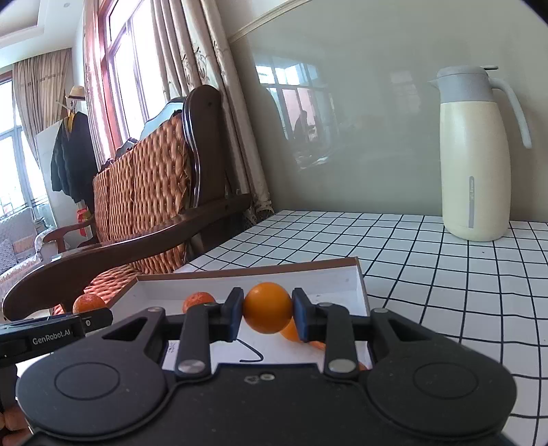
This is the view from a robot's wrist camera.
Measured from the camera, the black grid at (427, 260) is 309 millimetres away.
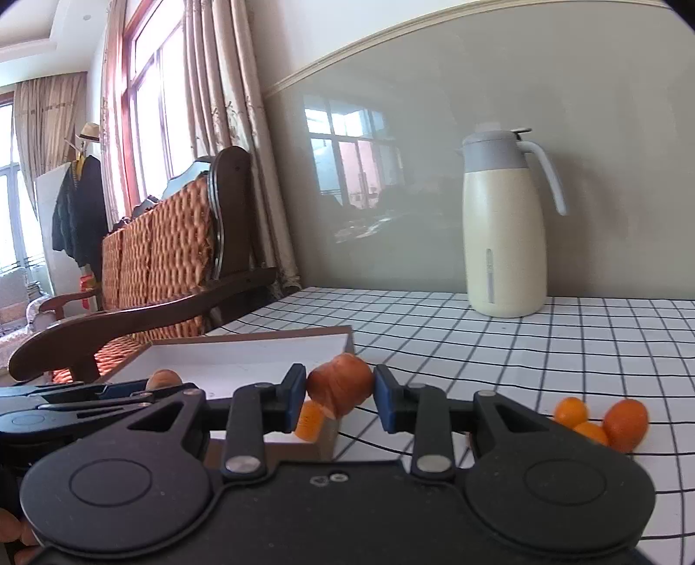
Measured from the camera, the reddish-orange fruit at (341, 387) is 124 millimetres away.
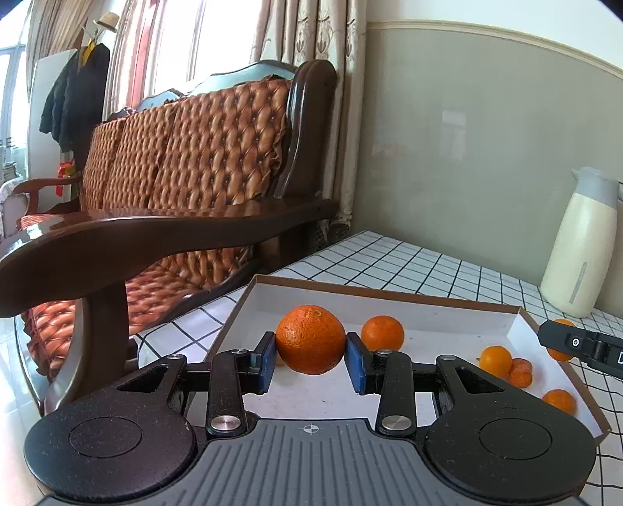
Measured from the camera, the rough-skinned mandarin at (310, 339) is 133 millimetres away.
